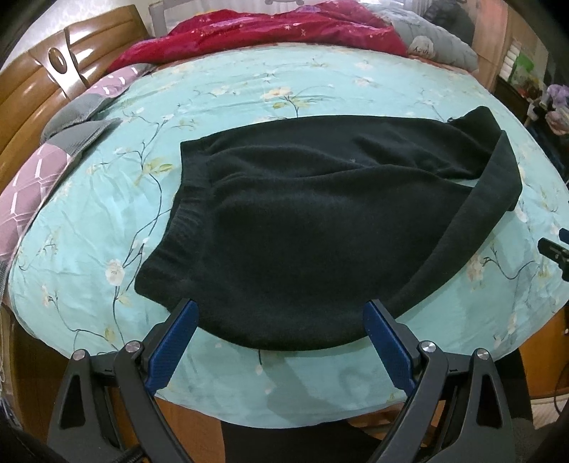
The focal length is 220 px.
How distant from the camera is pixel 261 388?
15.0 centimetres

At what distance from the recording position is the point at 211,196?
225 mm

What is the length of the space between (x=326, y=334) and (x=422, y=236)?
0.138 metres

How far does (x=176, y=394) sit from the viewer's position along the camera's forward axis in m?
0.144

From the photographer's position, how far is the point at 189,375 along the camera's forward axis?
6.05 inches

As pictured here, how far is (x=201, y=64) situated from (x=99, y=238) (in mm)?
703

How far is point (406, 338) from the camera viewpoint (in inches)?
2.99

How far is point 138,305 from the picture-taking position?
18.5cm

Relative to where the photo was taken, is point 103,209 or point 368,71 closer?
point 103,209

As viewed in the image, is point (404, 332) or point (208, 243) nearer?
point (404, 332)

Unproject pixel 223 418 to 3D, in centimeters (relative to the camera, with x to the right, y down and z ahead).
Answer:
(-4.8, 15.0, 13.6)

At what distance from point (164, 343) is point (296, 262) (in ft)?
0.430

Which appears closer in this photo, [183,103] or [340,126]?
[340,126]

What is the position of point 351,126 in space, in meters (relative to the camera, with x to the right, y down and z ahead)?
(0.106, -0.169, 0.288)

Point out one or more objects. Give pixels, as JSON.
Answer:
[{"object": "pink pillow", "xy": [42, 177]}, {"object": "wooden headboard", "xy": [53, 82]}, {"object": "red quilt", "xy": [277, 32]}]

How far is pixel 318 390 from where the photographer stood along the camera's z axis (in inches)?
5.83

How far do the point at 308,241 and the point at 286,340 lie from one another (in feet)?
0.284

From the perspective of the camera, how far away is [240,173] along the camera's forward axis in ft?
0.771
